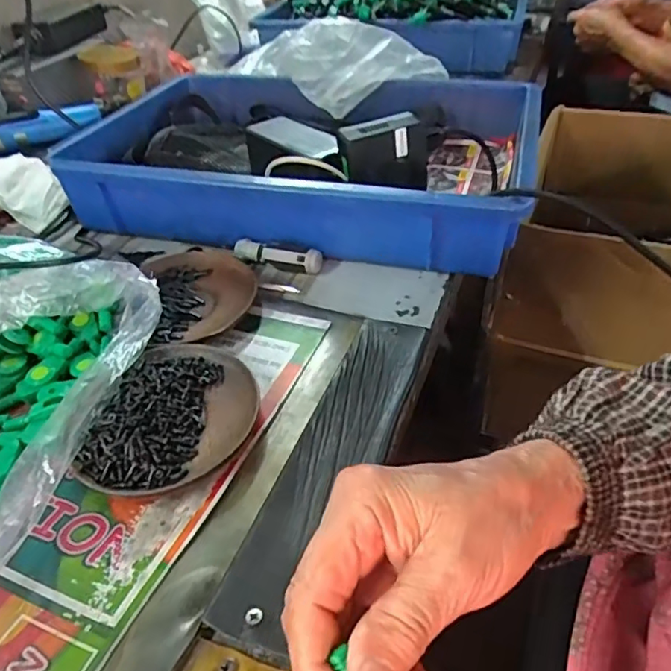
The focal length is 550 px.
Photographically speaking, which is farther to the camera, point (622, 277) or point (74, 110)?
point (74, 110)

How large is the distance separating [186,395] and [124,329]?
7.2cm

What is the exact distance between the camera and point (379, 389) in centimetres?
34.9

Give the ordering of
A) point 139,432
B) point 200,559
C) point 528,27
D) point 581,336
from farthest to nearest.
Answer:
point 528,27 > point 581,336 > point 139,432 > point 200,559

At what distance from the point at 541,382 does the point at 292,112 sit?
0.47 m

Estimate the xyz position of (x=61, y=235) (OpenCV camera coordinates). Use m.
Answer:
(-0.278, -0.101, 0.562)

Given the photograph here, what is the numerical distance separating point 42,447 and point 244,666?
0.16m

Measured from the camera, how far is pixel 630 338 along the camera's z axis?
0.63m

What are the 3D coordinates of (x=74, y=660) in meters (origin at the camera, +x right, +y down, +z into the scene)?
(-0.115, 0.143, 0.243)

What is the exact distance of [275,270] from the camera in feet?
1.58

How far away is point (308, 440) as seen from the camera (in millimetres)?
320

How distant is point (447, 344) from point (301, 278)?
2.573 feet

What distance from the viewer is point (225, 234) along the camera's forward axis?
0.51 metres

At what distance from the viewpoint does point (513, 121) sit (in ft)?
2.13

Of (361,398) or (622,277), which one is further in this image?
(622,277)

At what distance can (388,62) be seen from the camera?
648 millimetres

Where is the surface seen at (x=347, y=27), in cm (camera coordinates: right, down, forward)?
(1.4, -37.6, 67.8)

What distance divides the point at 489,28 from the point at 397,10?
0.538ft

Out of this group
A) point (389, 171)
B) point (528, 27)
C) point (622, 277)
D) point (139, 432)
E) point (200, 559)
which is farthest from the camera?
point (528, 27)

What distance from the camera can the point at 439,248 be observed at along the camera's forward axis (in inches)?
17.51

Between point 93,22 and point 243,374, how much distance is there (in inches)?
29.75

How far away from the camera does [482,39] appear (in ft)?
3.09

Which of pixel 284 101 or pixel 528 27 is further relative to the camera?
pixel 528 27
